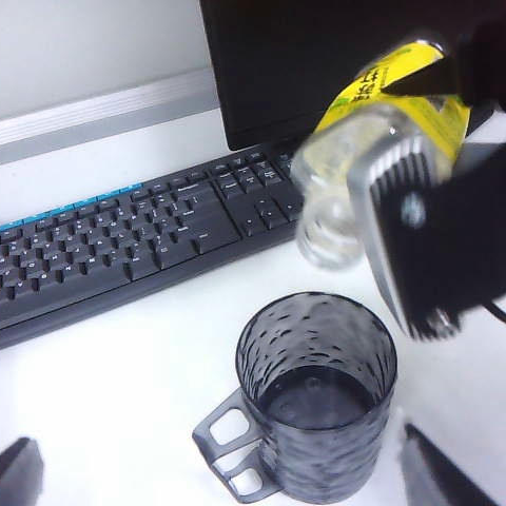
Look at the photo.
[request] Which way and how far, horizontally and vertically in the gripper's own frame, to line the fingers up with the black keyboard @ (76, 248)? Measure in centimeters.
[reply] left 15.6, down 11.8
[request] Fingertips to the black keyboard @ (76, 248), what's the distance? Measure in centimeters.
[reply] 35.8
